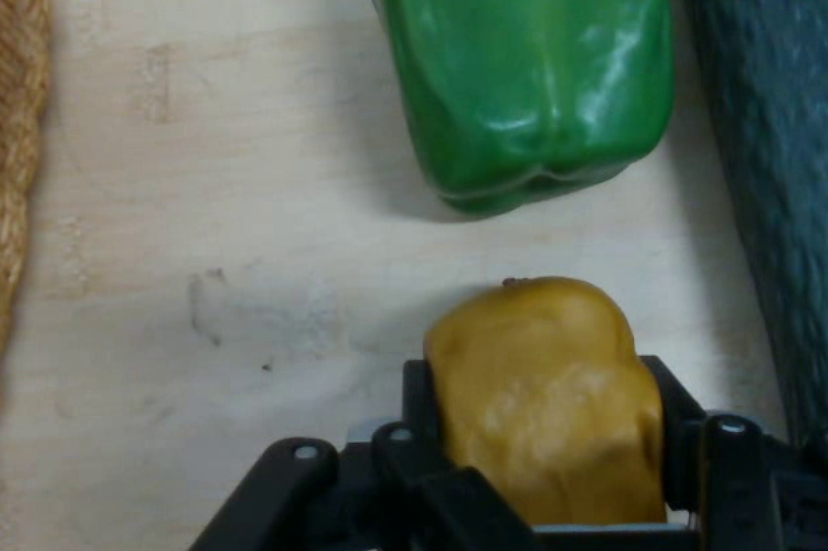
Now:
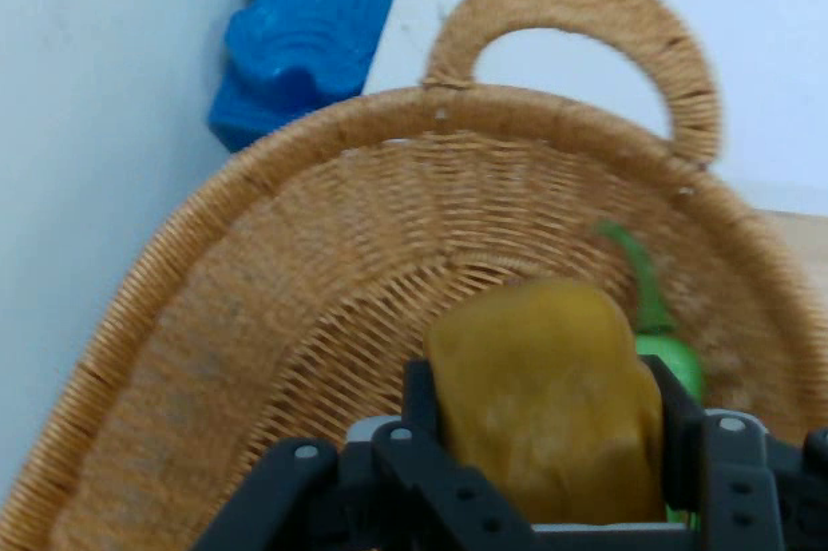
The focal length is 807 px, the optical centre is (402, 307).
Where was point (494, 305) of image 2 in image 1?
moved
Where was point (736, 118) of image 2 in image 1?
out of view
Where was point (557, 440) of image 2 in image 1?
moved
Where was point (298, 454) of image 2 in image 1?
on the gripper
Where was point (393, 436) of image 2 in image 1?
on the gripper
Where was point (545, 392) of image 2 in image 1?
moved
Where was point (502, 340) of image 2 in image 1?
moved
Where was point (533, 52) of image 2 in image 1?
out of view
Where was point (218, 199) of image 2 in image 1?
out of view
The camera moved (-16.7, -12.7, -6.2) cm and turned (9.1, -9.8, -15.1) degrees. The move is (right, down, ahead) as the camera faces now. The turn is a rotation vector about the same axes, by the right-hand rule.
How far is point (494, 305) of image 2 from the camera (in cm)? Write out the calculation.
Match in image 1: it moved, so can't triangulate
Estimated depth ≈ 17.8 cm
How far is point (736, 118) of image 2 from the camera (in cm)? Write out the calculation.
Match in image 1: out of view, so can't triangulate
Estimated depth ≈ 37.3 cm
